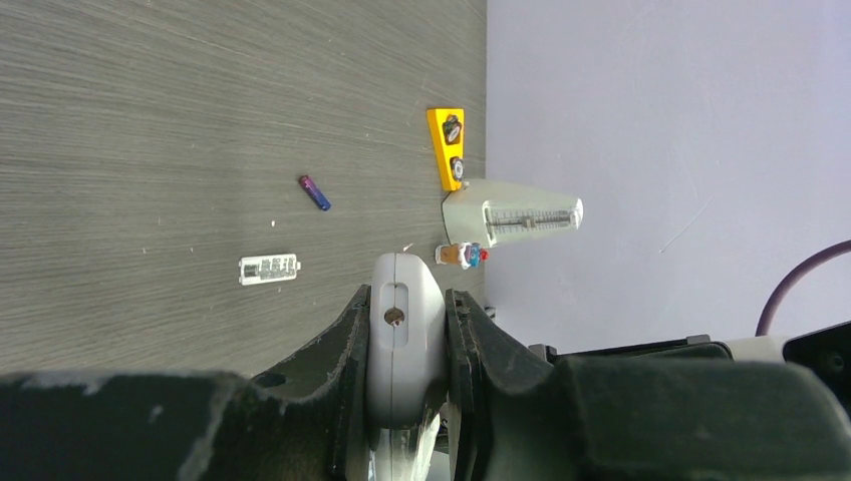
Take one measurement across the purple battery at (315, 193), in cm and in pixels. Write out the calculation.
Real size ≈ 4.3 cm
Opposite edges: (302, 176), (327, 210)
Apparent size = √((327 - 302)² + (210 - 176)²) = 42 px
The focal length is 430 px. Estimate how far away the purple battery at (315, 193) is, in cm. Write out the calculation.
Distance = focal length · real size / apparent size = 430 · 4.3 / 42 = 44.0 cm
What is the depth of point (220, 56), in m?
0.342
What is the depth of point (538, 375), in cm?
7.3
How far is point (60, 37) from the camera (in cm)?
25.3
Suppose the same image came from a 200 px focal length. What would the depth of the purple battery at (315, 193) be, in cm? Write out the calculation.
Distance = focal length · real size / apparent size = 200 · 4.3 / 42 = 20.5 cm
